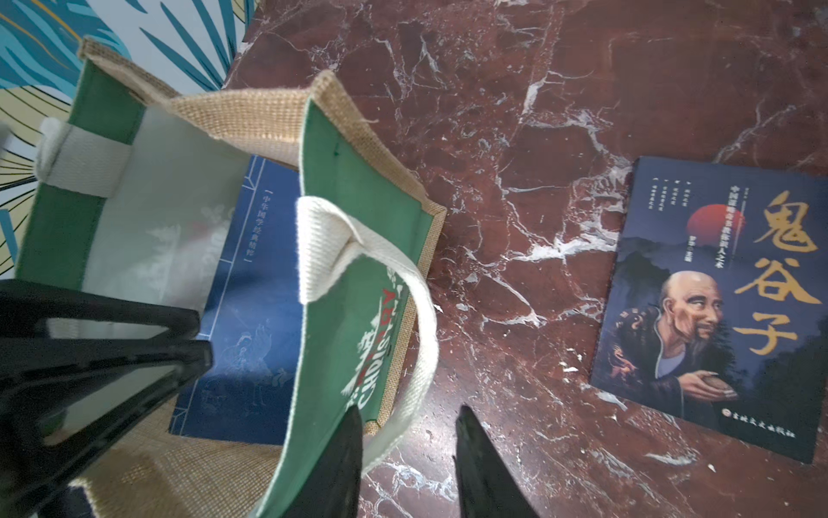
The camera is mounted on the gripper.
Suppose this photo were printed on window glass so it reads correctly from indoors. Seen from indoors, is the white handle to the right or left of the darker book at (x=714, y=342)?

Left.

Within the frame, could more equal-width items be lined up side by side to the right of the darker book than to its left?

No.

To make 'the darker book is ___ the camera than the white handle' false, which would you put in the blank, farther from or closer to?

Closer to.

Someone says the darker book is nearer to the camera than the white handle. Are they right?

No.

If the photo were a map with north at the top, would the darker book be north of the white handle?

No.

